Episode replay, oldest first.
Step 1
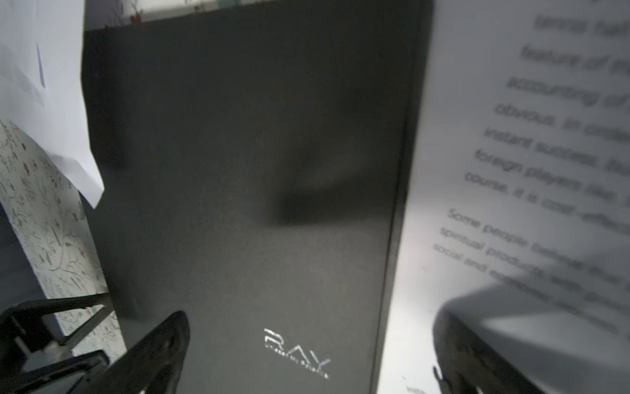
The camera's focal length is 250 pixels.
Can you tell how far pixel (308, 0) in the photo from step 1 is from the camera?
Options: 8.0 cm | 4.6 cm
8.0 cm
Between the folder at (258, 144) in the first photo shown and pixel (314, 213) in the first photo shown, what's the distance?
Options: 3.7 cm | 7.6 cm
3.7 cm
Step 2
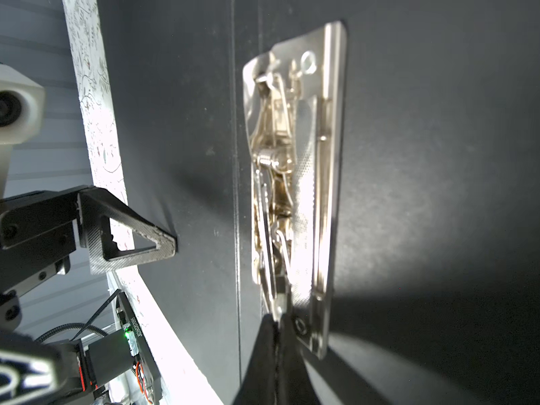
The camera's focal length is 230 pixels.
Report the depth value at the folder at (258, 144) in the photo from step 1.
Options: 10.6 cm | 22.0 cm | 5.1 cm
10.6 cm
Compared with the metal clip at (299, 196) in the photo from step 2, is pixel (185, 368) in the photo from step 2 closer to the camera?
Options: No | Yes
No
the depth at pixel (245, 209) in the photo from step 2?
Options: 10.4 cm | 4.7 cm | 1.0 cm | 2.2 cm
10.4 cm
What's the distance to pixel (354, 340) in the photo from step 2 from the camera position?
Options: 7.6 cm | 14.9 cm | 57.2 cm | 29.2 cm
7.6 cm
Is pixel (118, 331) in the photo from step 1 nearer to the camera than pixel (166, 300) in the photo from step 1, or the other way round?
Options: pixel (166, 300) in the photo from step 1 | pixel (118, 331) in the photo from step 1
pixel (166, 300) in the photo from step 1
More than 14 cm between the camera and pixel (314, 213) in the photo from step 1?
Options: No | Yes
No
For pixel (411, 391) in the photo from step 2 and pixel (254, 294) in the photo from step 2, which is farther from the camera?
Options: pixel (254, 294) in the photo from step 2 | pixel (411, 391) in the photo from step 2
pixel (254, 294) in the photo from step 2
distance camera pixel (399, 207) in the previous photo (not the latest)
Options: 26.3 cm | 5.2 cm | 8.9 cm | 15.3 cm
8.9 cm
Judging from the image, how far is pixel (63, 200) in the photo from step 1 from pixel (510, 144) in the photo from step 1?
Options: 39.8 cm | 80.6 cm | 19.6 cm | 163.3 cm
39.8 cm
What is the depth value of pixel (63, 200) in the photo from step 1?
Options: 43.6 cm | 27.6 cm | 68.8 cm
27.6 cm
